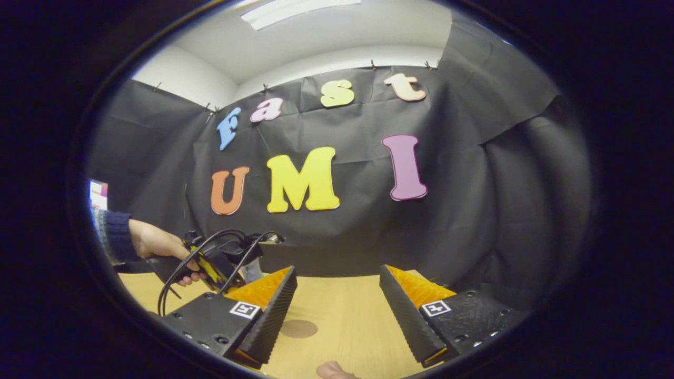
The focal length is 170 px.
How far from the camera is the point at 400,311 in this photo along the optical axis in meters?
0.075

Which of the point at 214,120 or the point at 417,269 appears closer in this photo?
the point at 417,269

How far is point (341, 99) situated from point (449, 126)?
1.299 feet

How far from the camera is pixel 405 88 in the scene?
1.415ft

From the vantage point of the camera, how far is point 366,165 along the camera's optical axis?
523 millimetres

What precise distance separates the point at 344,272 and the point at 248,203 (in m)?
0.478

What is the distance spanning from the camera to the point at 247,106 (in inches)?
26.07

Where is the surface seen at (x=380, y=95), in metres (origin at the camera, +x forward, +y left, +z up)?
(0.480, -0.148, 0.387)

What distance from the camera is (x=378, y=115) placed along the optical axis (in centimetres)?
49.8

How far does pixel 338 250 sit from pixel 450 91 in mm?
714

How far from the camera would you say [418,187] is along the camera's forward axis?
0.479 m

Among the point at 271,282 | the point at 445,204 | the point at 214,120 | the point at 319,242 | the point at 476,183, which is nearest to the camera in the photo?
the point at 271,282

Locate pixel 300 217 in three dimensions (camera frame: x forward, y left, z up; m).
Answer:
(0.571, 0.132, -0.093)

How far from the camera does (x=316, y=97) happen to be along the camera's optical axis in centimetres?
56.0

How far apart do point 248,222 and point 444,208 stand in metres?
0.716

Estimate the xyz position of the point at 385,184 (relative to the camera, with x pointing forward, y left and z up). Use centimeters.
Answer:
(50.7, -14.5, 3.2)

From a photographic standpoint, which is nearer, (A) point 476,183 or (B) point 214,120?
(A) point 476,183

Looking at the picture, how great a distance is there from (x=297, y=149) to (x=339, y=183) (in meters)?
0.217

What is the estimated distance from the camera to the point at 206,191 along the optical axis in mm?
649

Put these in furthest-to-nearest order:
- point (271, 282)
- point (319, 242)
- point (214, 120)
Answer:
point (214, 120) → point (319, 242) → point (271, 282)

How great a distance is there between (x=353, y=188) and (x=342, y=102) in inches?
14.40

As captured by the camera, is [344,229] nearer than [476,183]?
No

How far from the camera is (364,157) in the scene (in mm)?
523
